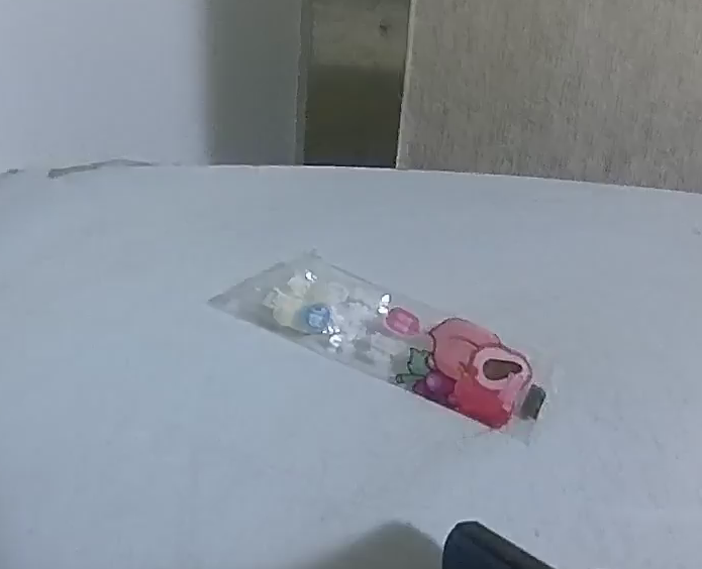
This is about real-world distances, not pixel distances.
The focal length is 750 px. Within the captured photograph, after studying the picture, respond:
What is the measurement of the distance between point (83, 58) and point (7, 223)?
182mm

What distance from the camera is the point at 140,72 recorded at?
40.4 cm

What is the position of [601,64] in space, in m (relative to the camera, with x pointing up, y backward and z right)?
(0.121, -0.385, 0.140)

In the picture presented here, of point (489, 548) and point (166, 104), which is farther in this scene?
point (166, 104)

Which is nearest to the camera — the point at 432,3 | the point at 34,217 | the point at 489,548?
the point at 489,548

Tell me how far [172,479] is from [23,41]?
12.55 inches

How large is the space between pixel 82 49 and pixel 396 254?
0.246 metres

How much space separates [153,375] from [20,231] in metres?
0.093

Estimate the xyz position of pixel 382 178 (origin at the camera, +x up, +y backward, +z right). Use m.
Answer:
(0.043, -0.301, 0.013)

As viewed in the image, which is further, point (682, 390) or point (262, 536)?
point (682, 390)

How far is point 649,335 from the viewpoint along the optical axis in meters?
0.233

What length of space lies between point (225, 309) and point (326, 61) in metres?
0.187

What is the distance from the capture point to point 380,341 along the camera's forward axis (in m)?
0.207

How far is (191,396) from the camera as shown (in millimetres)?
186

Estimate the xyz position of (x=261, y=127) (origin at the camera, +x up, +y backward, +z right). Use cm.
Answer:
(9.3, -43.4, -5.1)

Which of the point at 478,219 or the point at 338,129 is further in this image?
the point at 338,129

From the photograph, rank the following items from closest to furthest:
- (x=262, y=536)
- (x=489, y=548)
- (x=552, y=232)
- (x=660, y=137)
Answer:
(x=489, y=548) → (x=262, y=536) → (x=552, y=232) → (x=660, y=137)

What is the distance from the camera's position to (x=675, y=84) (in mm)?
395

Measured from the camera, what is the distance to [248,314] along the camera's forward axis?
8.51 inches

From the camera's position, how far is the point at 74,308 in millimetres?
211

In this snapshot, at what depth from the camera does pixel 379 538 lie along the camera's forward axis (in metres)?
0.157

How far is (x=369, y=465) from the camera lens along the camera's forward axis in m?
0.174

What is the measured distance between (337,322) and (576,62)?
0.825ft
